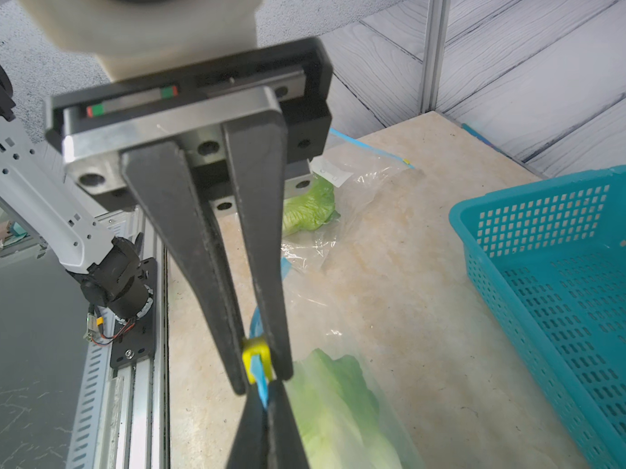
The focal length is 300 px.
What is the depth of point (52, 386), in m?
0.463
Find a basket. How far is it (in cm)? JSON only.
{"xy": [587, 248], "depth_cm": 41.6}
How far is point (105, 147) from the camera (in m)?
0.088
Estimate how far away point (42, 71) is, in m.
0.539
